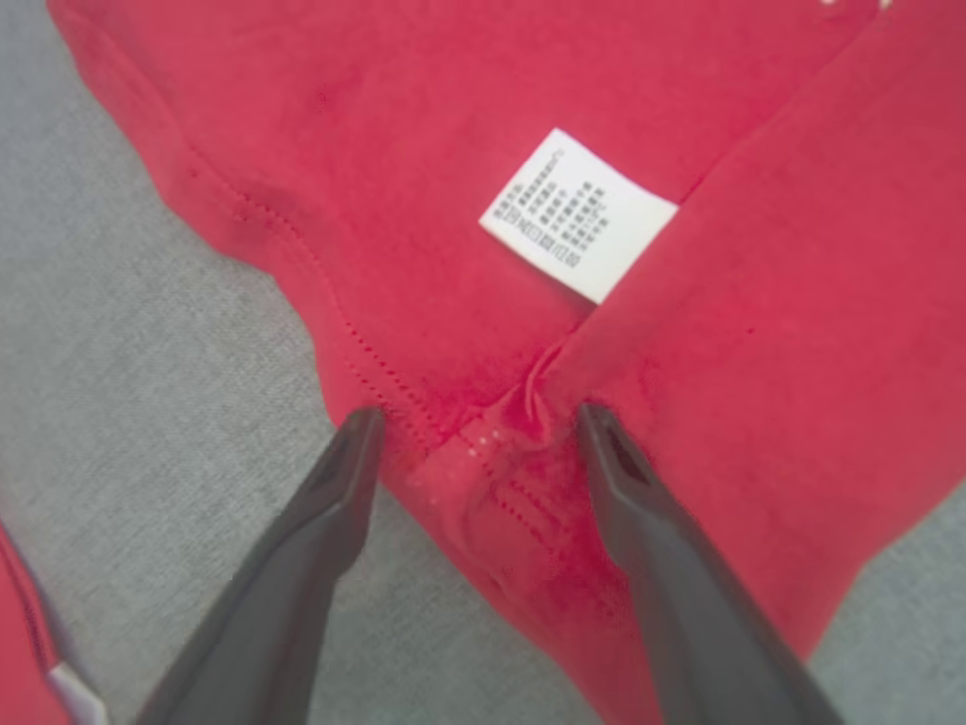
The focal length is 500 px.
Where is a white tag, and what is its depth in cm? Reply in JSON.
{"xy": [573, 214], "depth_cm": 11.3}
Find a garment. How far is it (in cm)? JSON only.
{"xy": [880, 280], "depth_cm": 11.0}
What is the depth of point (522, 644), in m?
0.106
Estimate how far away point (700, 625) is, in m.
0.062
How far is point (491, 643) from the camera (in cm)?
10.6
